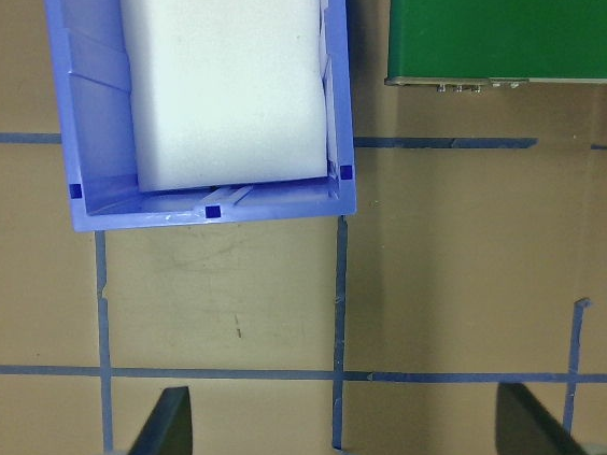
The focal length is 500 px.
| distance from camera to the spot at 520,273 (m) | 0.498 |
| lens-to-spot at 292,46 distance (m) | 0.430 |
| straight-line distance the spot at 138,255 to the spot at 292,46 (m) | 0.255 |
